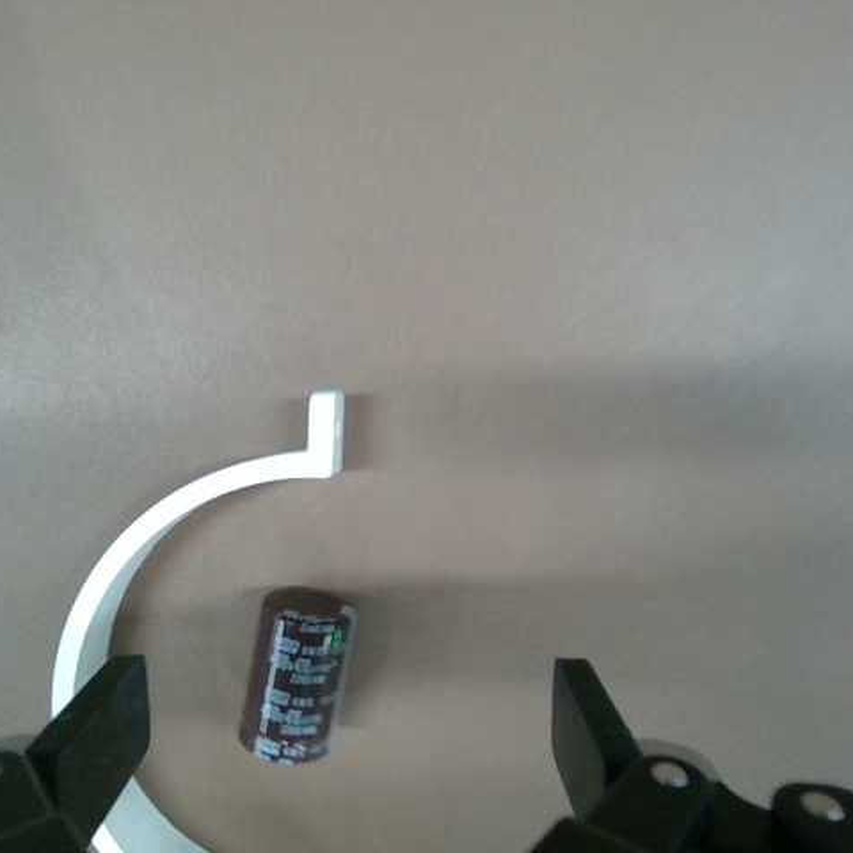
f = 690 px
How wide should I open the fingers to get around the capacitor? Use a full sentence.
To fit around the capacitor, the fingers should spread 3.0 cm.
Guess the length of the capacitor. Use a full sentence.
The span of the capacitor along its longest direction is 5.2 cm.
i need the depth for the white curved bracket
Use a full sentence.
Measured from the camera, the white curved bracket is 22.6 cm away.
